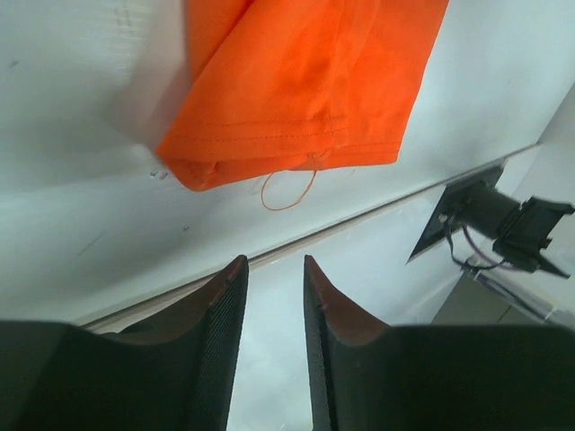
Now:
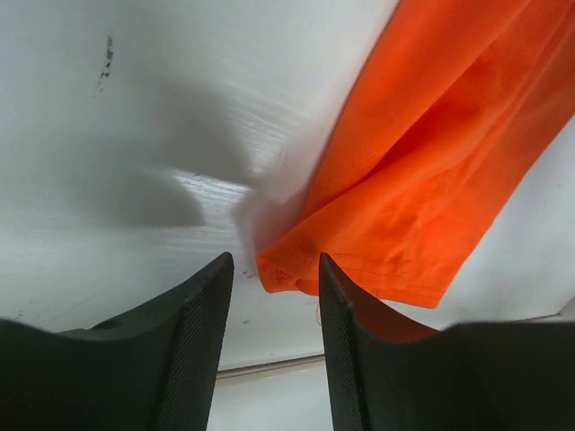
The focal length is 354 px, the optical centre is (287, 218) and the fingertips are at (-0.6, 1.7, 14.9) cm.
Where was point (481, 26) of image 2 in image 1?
out of view
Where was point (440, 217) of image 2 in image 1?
[366, 57]
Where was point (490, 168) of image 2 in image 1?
out of view
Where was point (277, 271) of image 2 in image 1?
[189, 163]
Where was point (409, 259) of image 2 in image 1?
[342, 115]
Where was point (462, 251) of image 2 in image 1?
[407, 92]
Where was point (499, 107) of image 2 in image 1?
out of view
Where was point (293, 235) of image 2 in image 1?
[184, 112]
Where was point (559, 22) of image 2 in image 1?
out of view
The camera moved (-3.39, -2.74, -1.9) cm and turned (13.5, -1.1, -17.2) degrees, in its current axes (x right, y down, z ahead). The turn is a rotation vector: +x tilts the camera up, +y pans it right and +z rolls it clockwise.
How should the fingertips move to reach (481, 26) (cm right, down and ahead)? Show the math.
In image 1: out of view, so can't triangulate
Estimated depth ≈ 14.3 cm
Right of the camera ≈ 7.9 cm
Down from the camera ≈ -7.9 cm
Offset = (right, down, depth) - fingertips = (7.9, -7.9, 14.3) - (-0.6, 1.7, 14.9) = (8.5, -9.6, -0.6) cm
Between the fingers? no
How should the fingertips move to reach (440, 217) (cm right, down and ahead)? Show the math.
In image 1: (366, 57)
Lens distortion: small
With the camera's turn undone = (366, 57) rotated by (-13.5, 1.1, 17.2) degrees = (397, 177)
Shift in x = 397 - 440 = -43 px
Pixels from centre = 397 - 287 = 110 px
Depth = (focal length * move right - pixels from centre * move ahead) / shift = (354 * (-3.39) - 110 * (-1.9)) / (-43) = (-1200.06 - (-209)) / (-43) = -991.06 / (-43) = 23.0 cm
Right of the camera = (x - centre x) * depth / focal length = (440 - 287) * 23.0 / 354 = 9.9 cm
Down from the camera = (y - centre y) * depth / focal length = (217 - 218) * 23.0 / 354 = -0.1 cm
Offset = (right, down, depth) - fingertips = (9.9, -0.1, 23.0) - (-0.6, 1.7, 14.9) = (10.5, -1.8, 8.1) cm
Between the fingers? no
